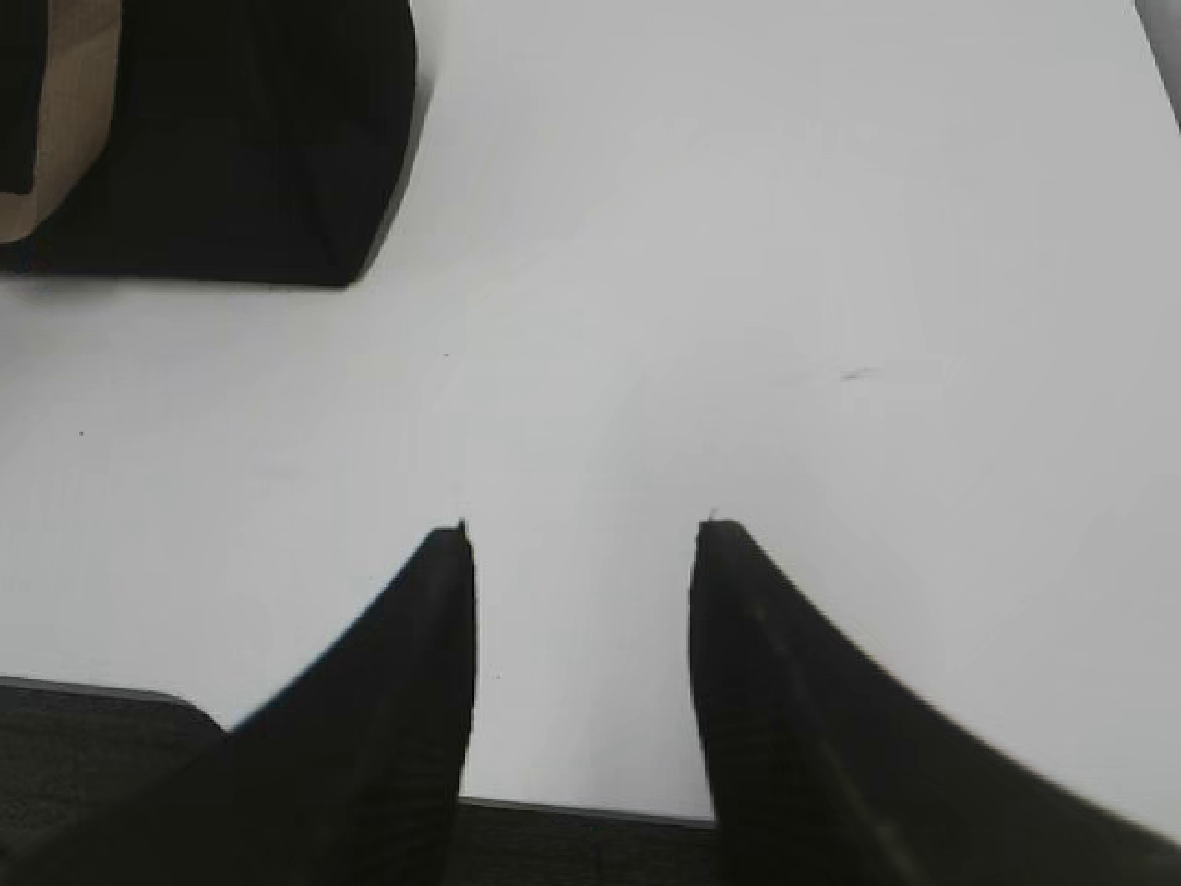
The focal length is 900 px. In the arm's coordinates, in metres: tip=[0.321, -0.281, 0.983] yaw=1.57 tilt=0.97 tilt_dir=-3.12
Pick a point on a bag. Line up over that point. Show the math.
Bag: at (222, 139)
Spot straight below the gripper: (596, 812)
Error right in the picture ~ -0.137 m
Error up in the picture ~ 0.230 m
Picture right, in the arm's axes = (cos(yaw), sin(yaw)) = (cos(1.57), sin(1.57)) = (0.001, 1.000)
Picture up, in the arm's axes = (-sin(yaw), cos(yaw)) = (-1.000, 0.001)
Move = error right * picture right + error up * picture up = -0.137 * (0.001, 1.000) + 0.230 * (-1.000, 0.001) = (-0.230, -0.137) m
Target = tip + move = (0.321, -0.281) + (-0.230, -0.137) = (0.091, -0.418) m
Distance to move = sqrt((-0.230)**2 + (-0.137)**2) = 0.268 m
Lined up to begin with (within 0.02 m)? 0.268 >= 0.02, so no
